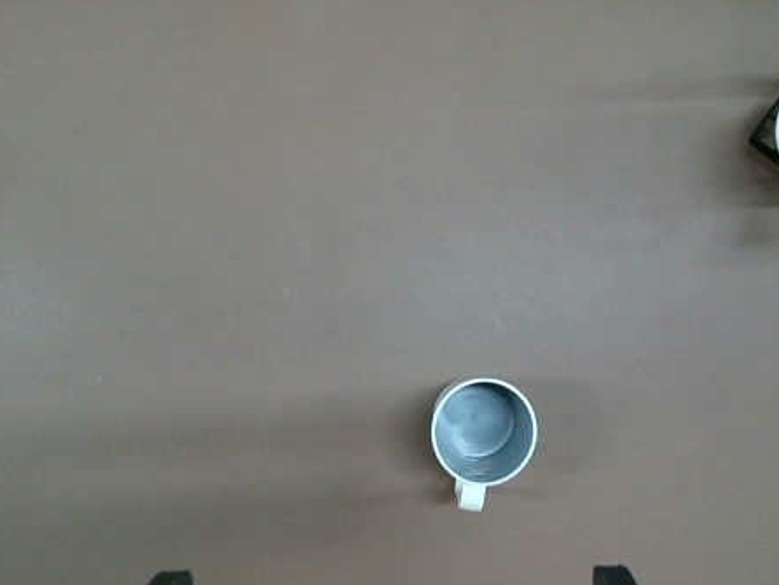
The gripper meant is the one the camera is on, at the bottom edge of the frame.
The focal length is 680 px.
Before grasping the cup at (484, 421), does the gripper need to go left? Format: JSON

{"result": false}

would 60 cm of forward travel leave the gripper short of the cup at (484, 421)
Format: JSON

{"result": false}

